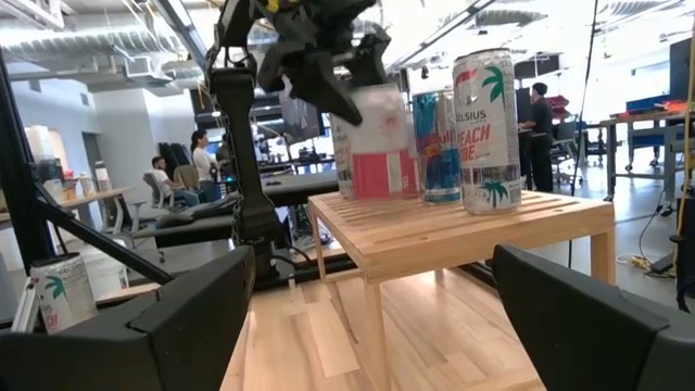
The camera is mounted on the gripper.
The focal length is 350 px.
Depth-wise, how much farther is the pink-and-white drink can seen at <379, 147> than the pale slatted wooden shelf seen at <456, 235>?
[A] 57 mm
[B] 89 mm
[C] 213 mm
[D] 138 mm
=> A
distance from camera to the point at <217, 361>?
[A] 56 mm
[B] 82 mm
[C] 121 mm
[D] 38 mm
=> B
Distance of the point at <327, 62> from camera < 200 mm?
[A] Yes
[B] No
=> B
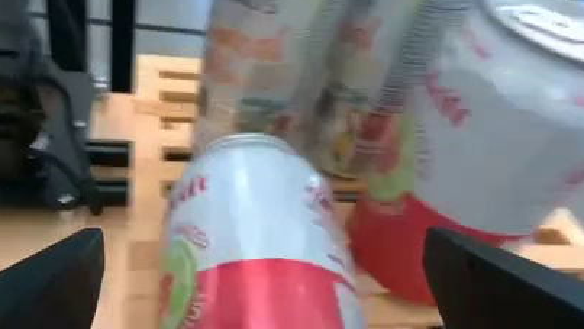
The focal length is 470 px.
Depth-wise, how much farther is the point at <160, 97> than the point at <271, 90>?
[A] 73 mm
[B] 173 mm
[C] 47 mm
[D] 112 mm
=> A
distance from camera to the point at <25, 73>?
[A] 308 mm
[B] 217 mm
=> A
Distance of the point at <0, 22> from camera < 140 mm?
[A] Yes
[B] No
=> B
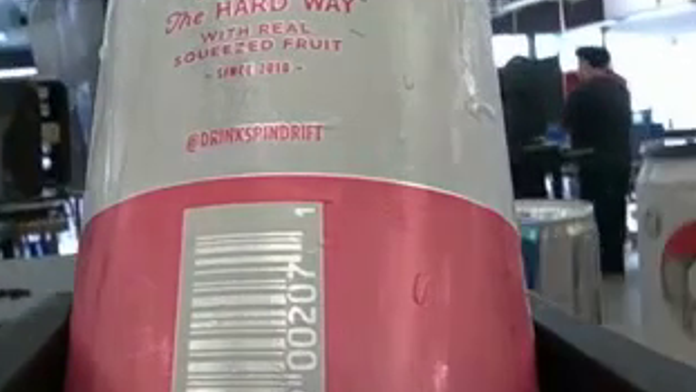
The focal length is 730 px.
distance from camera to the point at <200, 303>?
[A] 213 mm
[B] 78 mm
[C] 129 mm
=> B
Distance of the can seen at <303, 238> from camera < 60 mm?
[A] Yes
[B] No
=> B
